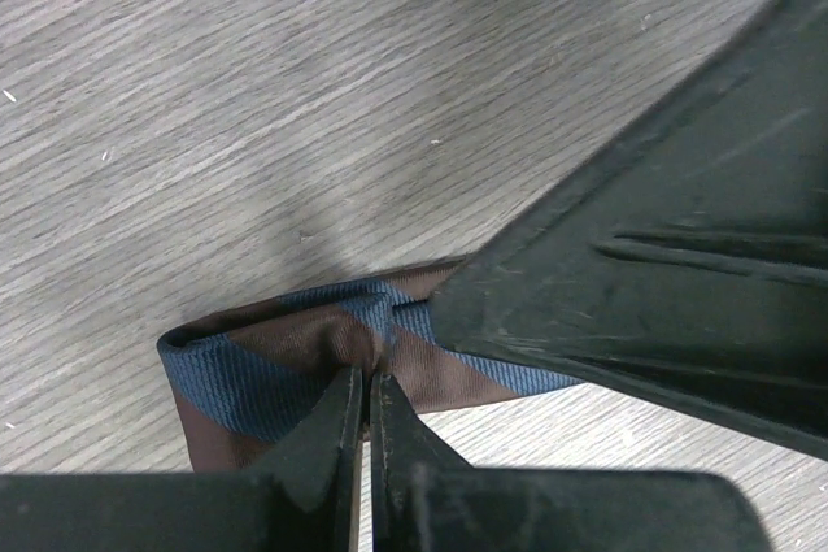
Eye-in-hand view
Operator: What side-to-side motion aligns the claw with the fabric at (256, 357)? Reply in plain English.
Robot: Centering the tool tip on the fabric at (256, 357) calls for a sideways translation of 2.5 cm left.
